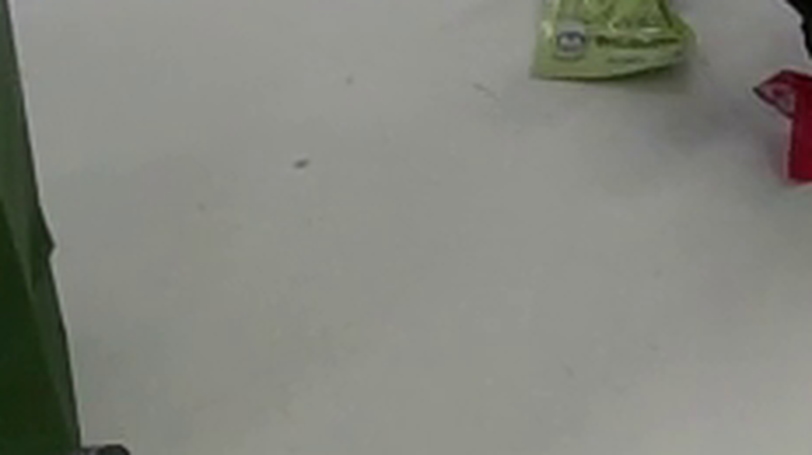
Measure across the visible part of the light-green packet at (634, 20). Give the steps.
True size ≈ 8.2 cm
Edges: (543, 3), (691, 32)
Size in the image = √((691 - 543)² + (32 - 3)²) = 151 px
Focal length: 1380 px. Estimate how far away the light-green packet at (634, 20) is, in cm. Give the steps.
Depth = focal length × true size / size in the image = 1380 × 8.2 / 151 = 74.9 cm
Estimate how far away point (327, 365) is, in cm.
56.7
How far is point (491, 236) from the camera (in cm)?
63.6
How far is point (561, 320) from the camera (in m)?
0.598
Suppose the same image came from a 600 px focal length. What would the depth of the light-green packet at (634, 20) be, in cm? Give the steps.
Depth = focal length × true size / size in the image = 600 × 8.2 / 151 = 32.6 cm
